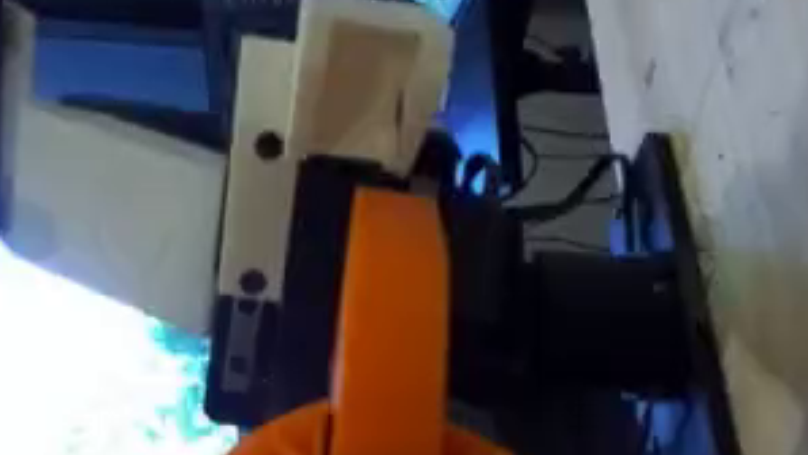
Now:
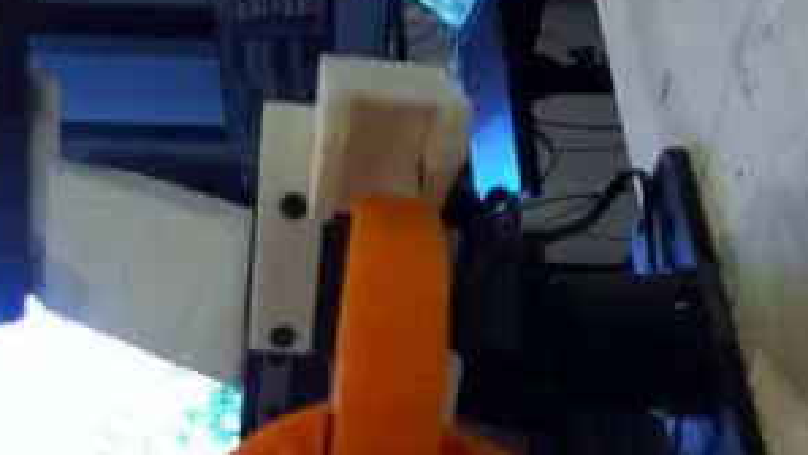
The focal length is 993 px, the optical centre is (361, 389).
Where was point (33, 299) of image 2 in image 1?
[0, 242]
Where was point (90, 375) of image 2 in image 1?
[60, 360]
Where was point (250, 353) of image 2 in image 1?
[219, 300]
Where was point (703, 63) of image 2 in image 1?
[688, 48]
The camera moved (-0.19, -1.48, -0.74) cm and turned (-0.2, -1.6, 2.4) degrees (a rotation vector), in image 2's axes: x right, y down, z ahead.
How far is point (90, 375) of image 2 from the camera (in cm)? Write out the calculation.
Same point in image 1: (60, 360)
Lens distortion: small
Corrected for the turn = (60, 360) rotated by (0.2, 1.6, -2.4) degrees = (89, 369)
Parallax in y = 369 − 375 = -6 px, too small to triangulate
Depth ≈ 306.2 cm
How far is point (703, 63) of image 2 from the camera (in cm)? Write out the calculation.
Same point in image 1: (688, 48)
Lens distortion: small
Corrected for the turn = (688, 48) rotated by (0.2, 1.6, -2.4) degrees = (705, 27)
Parallax in y = 27 − 63 = -36 px
Pixels from centre = 27 − 389 = -362 px
Depth = (focal length × move down − pixels from centre × move ahead) / parallax = (993 × (-1.48) − (-362) × (-0.74)) / (-36) = (-1469.64 − 267.88) / (-36) = -1737.52 / (-36) = 48.3 cm
